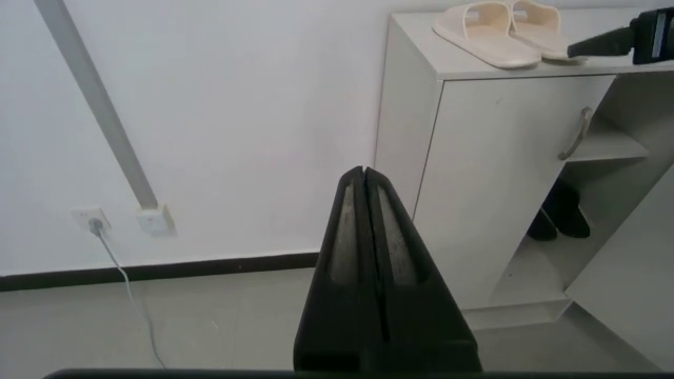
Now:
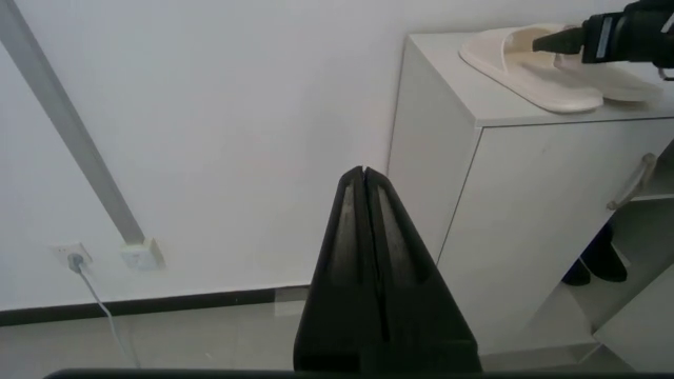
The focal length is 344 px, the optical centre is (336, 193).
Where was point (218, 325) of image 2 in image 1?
[224, 289]
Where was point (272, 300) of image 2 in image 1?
[273, 268]
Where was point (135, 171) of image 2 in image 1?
[152, 139]
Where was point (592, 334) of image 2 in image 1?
[563, 291]
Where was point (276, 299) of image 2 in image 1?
[277, 267]
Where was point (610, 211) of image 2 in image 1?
[561, 161]
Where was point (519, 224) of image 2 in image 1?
[483, 172]
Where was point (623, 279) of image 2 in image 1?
[586, 236]
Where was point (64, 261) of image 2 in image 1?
[85, 225]
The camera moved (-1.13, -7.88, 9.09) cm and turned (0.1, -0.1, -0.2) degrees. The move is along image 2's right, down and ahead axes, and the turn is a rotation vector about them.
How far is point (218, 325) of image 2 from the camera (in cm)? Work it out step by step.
Same point in image 1: (224, 289)
Lens distortion: small
With the camera's turn undone = (224, 289) rotated by (-0.1, 0.1, 0.2) degrees = (224, 289)
Parallax in y = 289 - 325 = -36 px
Pixels from centre = 289 - 193 = 96 px
Depth = (focal length * move down - pixels from centre * move ahead) / parallax = (344 * (-7.88) - 96 * 9.09) / (-36) = (-2710.72 - 872.64) / (-36) = -3583.36 / (-36) = 99.5 cm
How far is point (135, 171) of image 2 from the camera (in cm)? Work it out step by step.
Same point in image 1: (152, 139)
Lens distortion: small
With the camera's turn undone = (152, 139) rotated by (-0.1, 0.1, 0.2) degrees = (153, 139)
Parallax in y = 139 - 171 = -32 px
Pixels from centre = 139 - 193 = -54 px
Depth = (focal length * move down - pixels from centre * move ahead) / parallax = (344 * (-7.88) - (-54) * 9.09) / (-32) = (-2710.72 - (-490.86)) / (-32) = -2219.86 / (-32) = 69.4 cm
